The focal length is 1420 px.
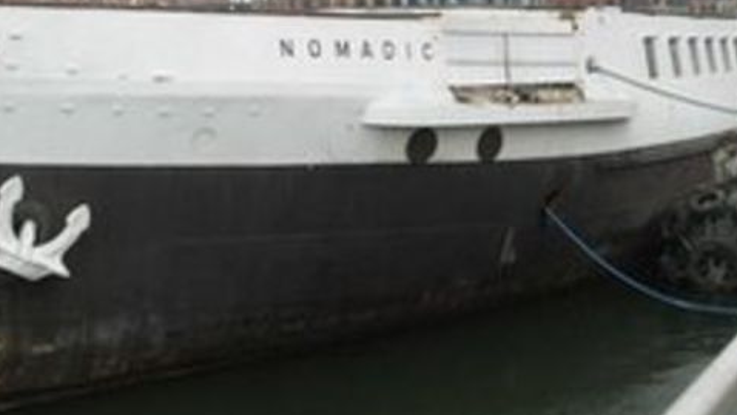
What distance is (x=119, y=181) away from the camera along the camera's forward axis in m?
11.9

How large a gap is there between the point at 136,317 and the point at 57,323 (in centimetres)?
68

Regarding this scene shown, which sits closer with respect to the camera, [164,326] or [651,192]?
[164,326]

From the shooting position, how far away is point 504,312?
15.1m

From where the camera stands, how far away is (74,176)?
11.7m

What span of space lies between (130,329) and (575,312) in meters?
5.77

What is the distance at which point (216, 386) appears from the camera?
12342 mm

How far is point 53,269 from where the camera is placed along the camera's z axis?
11.5m

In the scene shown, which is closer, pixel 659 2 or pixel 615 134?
pixel 615 134

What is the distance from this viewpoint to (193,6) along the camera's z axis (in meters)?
12.9

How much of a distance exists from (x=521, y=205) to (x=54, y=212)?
507 cm

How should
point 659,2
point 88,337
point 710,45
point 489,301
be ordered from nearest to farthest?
point 88,337, point 489,301, point 710,45, point 659,2

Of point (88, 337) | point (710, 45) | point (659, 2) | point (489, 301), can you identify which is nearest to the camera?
point (88, 337)

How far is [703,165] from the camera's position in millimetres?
18816

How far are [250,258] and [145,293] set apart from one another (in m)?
1.00

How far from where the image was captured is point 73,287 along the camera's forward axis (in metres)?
11.8

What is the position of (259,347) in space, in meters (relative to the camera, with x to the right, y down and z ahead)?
(-0.99, 1.27, 12.86)

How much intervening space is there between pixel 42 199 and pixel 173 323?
1.61 meters

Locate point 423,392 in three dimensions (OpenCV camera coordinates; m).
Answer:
(0.48, 1.62, 12.38)

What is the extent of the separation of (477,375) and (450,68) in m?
3.07

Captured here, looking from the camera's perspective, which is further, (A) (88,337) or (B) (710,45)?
(B) (710,45)

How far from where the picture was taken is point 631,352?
1442cm

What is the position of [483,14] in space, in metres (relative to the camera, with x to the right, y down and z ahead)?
(1.19, -1.99, 14.57)
